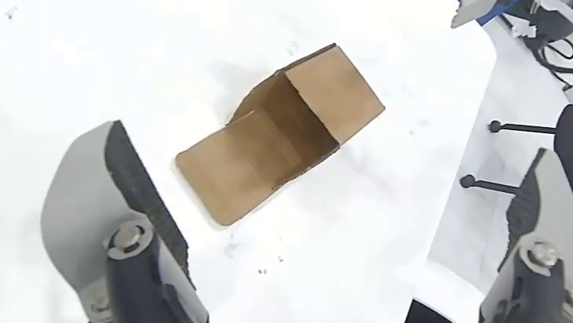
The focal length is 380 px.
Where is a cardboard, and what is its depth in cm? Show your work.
Position in the image: (300, 114)
Endpoints: (194, 190), (359, 74)
Apparent size = √((359 - 194)² + (190 - 74)²) = 202 px
Real size ≈ 18.7 cm
Depth = focal length × real size / apparent size = 380 × 18.7 / 202 = 35.2 cm
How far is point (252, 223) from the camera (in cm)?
34.4
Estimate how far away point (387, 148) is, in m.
0.47
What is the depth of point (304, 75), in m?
0.34
